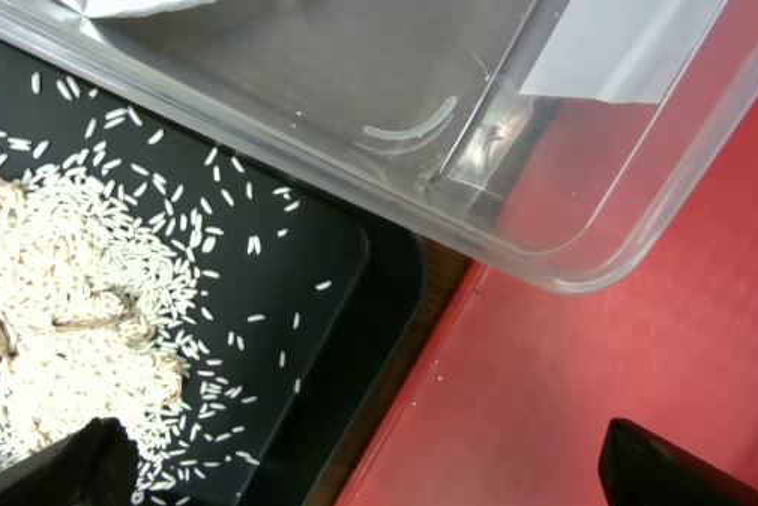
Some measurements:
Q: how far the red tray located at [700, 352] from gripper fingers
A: 10.0 in
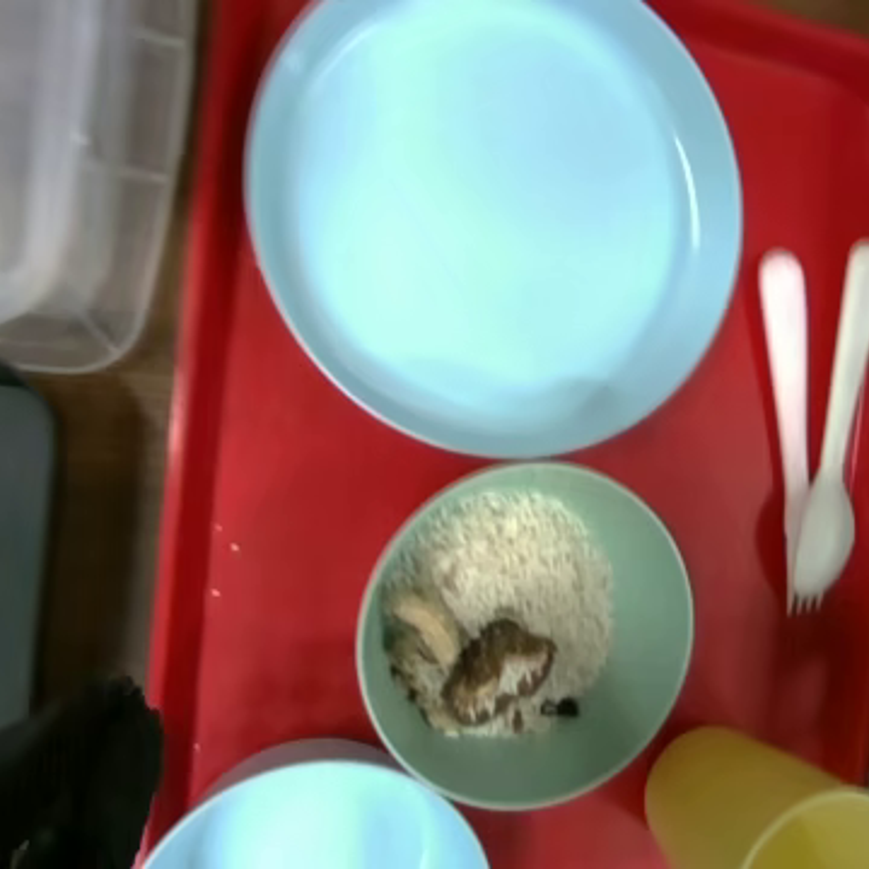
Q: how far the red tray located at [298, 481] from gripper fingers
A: 8.1 in
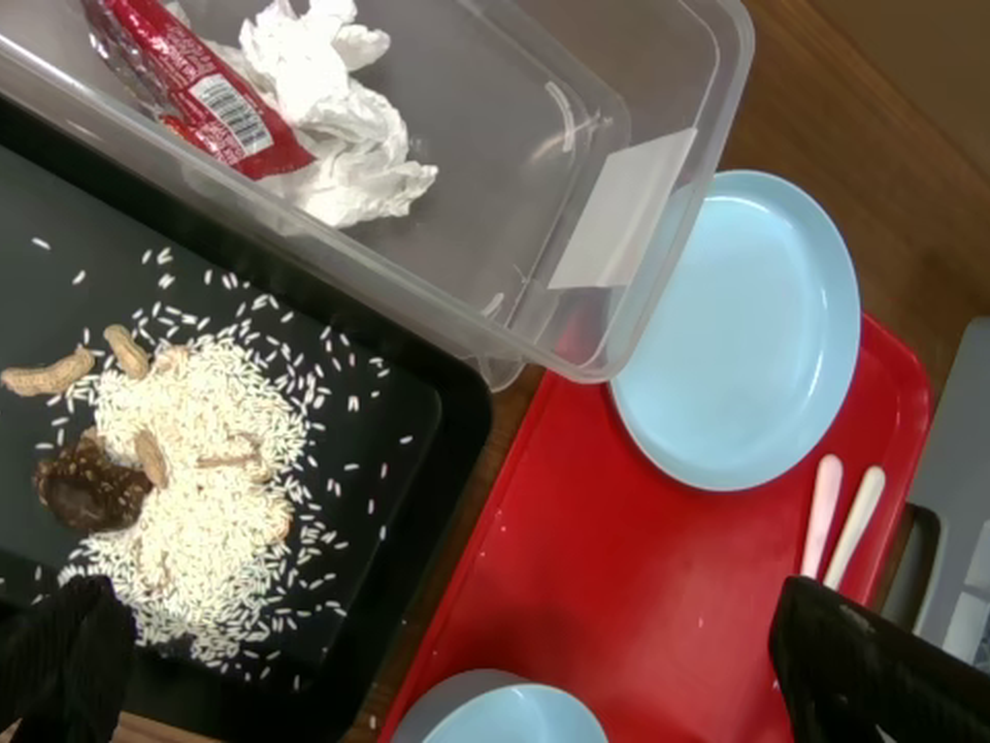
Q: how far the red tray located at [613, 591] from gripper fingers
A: 12.6 in
